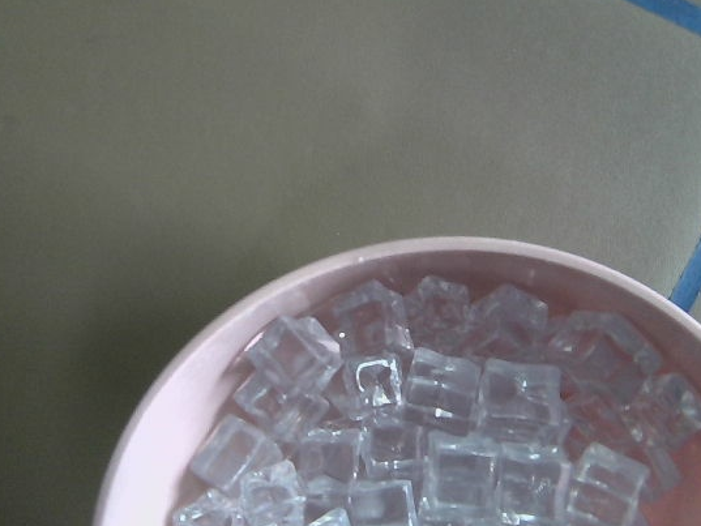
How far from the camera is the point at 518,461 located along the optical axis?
202 millimetres

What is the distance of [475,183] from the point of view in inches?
10.00

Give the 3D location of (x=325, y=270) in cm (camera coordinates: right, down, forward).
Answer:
(-0.6, 0.2, 15.8)

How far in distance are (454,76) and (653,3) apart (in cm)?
8.5

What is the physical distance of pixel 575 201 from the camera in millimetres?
253

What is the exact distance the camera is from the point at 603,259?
0.834ft

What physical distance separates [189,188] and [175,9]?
74 mm

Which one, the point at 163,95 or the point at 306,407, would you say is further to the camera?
the point at 163,95

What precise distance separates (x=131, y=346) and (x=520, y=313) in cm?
16.7

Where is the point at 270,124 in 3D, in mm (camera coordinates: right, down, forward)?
(-33, -58, 256)

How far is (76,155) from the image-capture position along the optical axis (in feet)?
0.86

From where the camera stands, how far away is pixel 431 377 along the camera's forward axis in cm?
21.0

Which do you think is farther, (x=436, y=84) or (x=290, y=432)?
(x=436, y=84)

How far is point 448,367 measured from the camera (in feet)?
0.69

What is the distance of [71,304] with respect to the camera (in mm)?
266

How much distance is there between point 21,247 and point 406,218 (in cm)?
16.7

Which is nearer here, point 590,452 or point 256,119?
point 590,452

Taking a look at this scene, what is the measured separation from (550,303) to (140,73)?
190mm

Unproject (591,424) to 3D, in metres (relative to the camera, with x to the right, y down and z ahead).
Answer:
(0.082, 0.055, 0.202)

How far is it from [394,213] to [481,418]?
94mm

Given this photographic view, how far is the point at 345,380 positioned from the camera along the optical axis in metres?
0.21
